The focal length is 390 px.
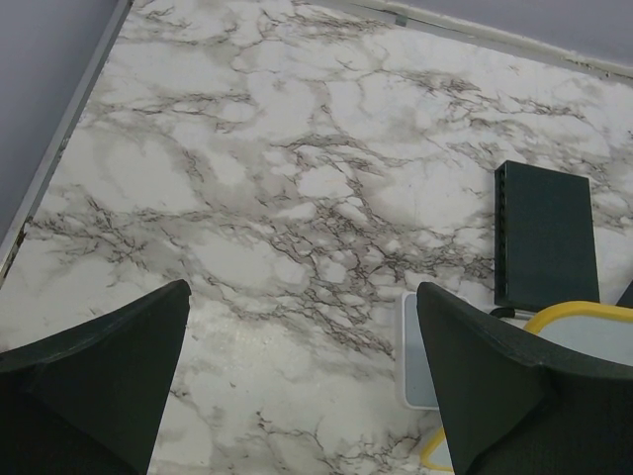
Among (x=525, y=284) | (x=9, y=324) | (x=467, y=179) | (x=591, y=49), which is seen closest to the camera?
(x=9, y=324)

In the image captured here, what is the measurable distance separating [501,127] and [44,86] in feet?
1.70

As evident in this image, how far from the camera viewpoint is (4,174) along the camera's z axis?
1.215 feet

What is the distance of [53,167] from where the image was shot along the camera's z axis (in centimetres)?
38.4

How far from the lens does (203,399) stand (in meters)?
0.33

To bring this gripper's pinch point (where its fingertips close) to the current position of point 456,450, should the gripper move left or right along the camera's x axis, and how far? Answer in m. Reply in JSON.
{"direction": "right", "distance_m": 0.046}

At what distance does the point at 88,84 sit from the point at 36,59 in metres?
0.05

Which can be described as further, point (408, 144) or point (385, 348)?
point (408, 144)

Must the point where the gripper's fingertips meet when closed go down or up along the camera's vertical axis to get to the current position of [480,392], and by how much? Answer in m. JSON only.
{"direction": "down", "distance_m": 0.018}

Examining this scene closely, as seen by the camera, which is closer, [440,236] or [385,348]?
[385,348]

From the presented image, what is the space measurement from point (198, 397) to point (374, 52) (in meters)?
0.43

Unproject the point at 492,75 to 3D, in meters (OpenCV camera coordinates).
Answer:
(0.222, -0.215, 0.495)

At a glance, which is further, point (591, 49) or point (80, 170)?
point (591, 49)

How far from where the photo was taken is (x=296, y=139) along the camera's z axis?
1.399 feet

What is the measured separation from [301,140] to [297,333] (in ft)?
0.68

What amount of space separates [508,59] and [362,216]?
0.31m

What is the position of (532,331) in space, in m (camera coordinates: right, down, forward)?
(0.111, 0.046, 0.201)

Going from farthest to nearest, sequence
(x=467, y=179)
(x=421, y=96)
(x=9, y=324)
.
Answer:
1. (x=421, y=96)
2. (x=467, y=179)
3. (x=9, y=324)

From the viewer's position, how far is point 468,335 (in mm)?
99

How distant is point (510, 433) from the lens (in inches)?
3.08

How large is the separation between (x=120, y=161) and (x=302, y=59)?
0.24m

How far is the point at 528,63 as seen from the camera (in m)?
0.51

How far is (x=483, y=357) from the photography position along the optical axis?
91mm

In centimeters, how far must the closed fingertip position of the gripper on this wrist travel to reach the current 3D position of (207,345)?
23.2

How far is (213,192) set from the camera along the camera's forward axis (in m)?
0.39

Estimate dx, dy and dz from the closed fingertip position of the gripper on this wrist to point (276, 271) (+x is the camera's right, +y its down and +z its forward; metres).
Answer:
(-0.035, 0.010, 0.228)

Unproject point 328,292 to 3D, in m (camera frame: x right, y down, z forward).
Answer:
(0.009, 0.049, 0.377)
